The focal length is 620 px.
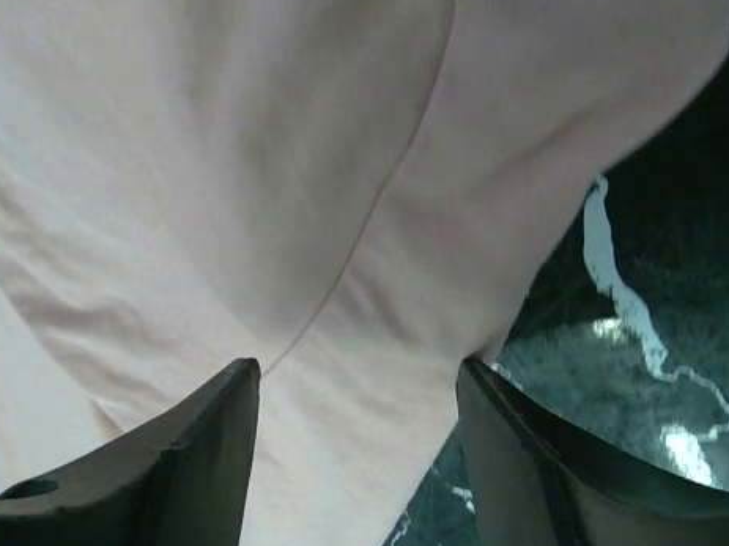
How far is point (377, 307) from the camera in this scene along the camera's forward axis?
0.144 m

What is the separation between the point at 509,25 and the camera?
0.099 meters

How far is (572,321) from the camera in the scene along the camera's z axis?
0.453 feet

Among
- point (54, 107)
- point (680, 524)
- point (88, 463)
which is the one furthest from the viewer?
point (54, 107)

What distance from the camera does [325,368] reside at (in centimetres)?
16.4

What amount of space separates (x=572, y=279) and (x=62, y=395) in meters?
0.223

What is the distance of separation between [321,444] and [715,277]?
117 mm

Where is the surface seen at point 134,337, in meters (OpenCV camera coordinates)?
(-0.071, 0.020, 0.190)

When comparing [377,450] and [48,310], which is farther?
[48,310]

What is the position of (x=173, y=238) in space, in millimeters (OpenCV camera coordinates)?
(-49, -9, 157)

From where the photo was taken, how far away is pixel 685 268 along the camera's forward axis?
0.120 metres

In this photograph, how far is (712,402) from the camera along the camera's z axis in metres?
0.134

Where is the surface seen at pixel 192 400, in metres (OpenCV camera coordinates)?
(-0.033, 0.024, 0.117)

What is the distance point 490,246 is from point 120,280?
111 mm

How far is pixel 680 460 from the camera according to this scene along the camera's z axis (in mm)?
147

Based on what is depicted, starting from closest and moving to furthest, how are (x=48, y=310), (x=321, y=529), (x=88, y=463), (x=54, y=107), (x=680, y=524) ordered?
1. (x=680, y=524)
2. (x=88, y=463)
3. (x=54, y=107)
4. (x=48, y=310)
5. (x=321, y=529)

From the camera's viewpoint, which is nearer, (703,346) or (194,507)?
(194,507)

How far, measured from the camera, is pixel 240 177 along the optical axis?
135mm

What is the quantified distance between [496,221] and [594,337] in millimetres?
39

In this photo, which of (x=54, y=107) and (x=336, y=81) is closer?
(x=336, y=81)

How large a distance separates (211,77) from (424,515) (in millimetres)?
159

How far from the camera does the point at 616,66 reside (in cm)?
9.7

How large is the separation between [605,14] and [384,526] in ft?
0.564
